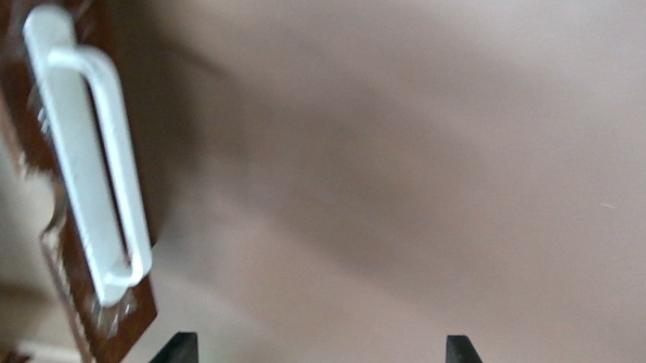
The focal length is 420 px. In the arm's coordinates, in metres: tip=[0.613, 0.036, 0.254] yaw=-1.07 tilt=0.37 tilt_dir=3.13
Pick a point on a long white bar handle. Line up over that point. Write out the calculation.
Long white bar handle: pixel (93, 152)
Going straight down, the gripper lands at: (385, 112)
Gap right in the picture ≈ -0.210 m
Gap up in the picture ≈ -0.002 m
Picture right, in the arm's axes = (cos(yaw), sin(yaw)) = (cos(-1.07), sin(-1.07)) = (0.480, -0.877)
Picture up, in the arm's axes = (-sin(yaw), cos(yaw)) = (0.877, 0.480)
Move = gap right × picture right + gap up × picture up = -0.210 × (0.480, -0.877) + (-0.002) × (0.877, 0.480) = (-0.103, 0.183) m
New position = tip + move = (0.613, 0.036) + (-0.103, 0.183) = (0.510, 0.219) m
Distance to move = √((-0.103)² + 0.183²) = 0.210 m
Lined up already (within 0.02 m)? 0.210 ≥ 0.02, so no
